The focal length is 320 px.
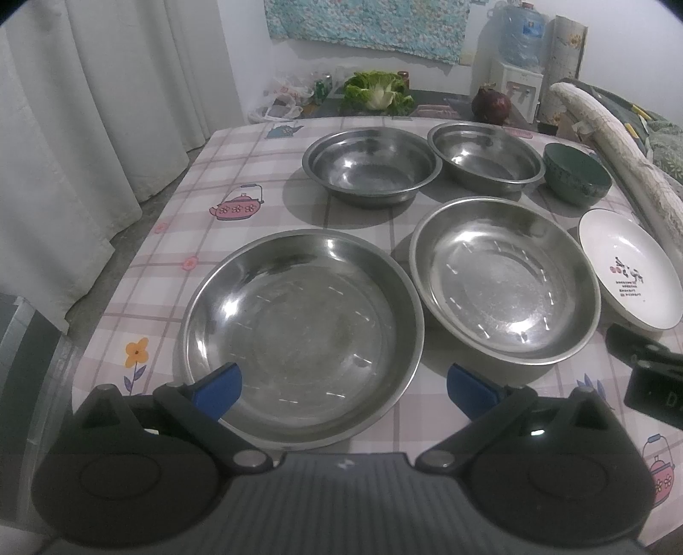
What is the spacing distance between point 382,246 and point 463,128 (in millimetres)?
259

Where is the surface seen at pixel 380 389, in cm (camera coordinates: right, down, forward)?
(2.8, 7.3, 22.7)

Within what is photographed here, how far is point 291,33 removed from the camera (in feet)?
5.029

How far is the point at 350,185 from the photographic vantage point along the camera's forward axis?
39.4 cm

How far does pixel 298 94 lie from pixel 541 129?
1425 millimetres

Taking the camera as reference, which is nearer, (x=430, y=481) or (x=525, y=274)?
(x=430, y=481)

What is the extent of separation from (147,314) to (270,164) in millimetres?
278

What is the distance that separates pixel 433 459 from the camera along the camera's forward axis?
59 mm

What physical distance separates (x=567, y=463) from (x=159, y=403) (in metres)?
0.107

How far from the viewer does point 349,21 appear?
1428mm

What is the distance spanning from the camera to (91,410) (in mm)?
68

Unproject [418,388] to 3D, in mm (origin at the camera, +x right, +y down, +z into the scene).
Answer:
(58, 76, 234)

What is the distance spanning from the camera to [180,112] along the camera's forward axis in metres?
1.337

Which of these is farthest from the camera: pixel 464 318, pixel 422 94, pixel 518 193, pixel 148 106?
pixel 148 106

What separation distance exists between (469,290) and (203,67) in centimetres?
173.4

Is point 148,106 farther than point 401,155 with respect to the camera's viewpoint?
Yes

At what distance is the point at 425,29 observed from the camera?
4.616ft

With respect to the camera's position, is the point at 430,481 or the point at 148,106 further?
the point at 148,106

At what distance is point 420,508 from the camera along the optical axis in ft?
0.147

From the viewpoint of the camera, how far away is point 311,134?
1.611 ft

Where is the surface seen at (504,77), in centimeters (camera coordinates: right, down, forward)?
(94.6, -124.6, 137.5)

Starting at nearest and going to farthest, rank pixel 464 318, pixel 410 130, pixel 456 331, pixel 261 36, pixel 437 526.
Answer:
pixel 437 526, pixel 456 331, pixel 464 318, pixel 410 130, pixel 261 36

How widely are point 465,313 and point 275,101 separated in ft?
6.186
